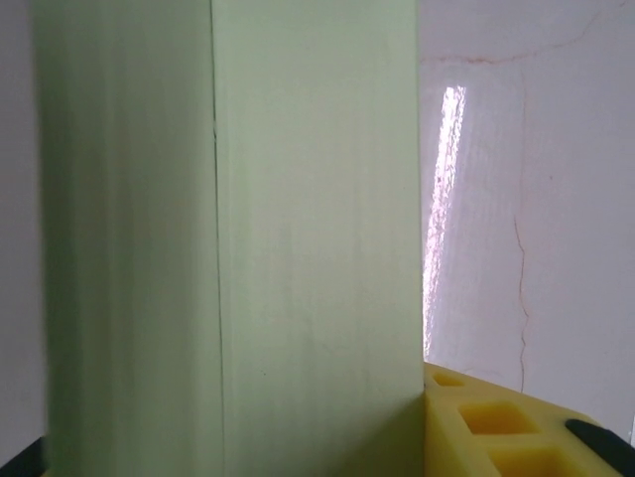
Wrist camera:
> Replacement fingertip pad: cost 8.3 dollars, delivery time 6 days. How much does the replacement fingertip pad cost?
The replacement fingertip pad costs 8.3 dollars.
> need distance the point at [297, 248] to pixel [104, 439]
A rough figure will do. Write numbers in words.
four centimetres
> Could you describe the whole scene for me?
A pale green object with a thin dark line running down it fills much of the view. Behind it is a glossy, whitish surface with fine reddish cracks and a bright streak of reflected light. A yellow piece with openings and a dark tip pokes in at the lower right, and a bit of something dark shows at the lower left.
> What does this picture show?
It shows a close-up of a pale green object in front of a shiny, cracked whitish surface, with part of a yellow gripper finger at the lower right.
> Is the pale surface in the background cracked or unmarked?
Cracked, with thin reddish lines
